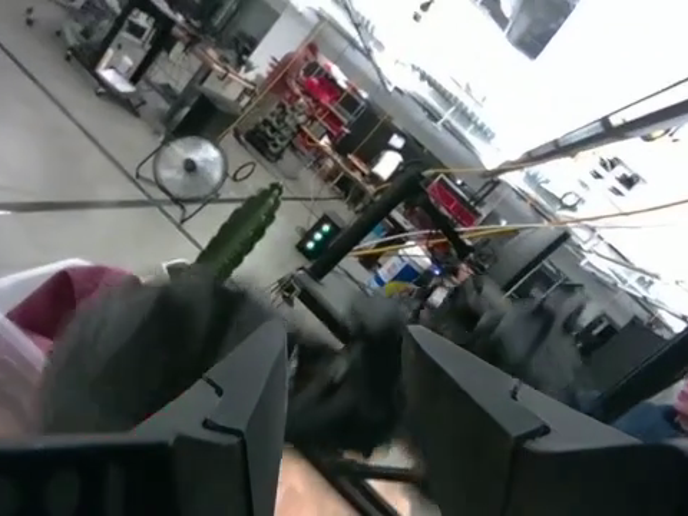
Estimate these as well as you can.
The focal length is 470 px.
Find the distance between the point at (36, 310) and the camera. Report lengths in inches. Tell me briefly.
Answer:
From the lens, the point at (36, 310) is about 19.4 inches away.
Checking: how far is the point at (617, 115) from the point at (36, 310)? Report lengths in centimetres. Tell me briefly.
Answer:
The distance from the point at (617, 115) to the point at (36, 310) is 260.9 centimetres.
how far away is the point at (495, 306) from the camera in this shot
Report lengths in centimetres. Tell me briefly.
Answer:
The depth of the point at (495, 306) is 38.4 centimetres.
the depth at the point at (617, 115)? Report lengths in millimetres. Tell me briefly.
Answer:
The range from the camera to the point at (617, 115) is 2352 millimetres.
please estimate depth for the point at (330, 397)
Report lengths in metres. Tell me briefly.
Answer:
The point at (330, 397) is at a depth of 0.332 metres.
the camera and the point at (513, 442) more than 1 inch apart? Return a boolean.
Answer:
true
